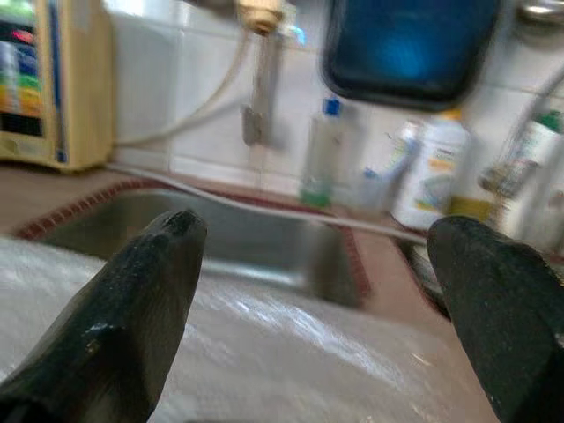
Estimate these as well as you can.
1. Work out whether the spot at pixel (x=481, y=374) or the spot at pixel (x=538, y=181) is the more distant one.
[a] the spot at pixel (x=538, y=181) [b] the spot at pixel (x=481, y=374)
[a] the spot at pixel (x=538, y=181)
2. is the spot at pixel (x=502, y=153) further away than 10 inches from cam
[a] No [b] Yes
[b] Yes
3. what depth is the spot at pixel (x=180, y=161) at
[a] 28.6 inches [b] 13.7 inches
[a] 28.6 inches
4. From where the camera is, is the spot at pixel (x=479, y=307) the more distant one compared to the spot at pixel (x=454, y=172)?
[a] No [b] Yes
[a] No
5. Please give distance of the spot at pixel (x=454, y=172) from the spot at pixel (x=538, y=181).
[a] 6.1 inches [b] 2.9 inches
[a] 6.1 inches
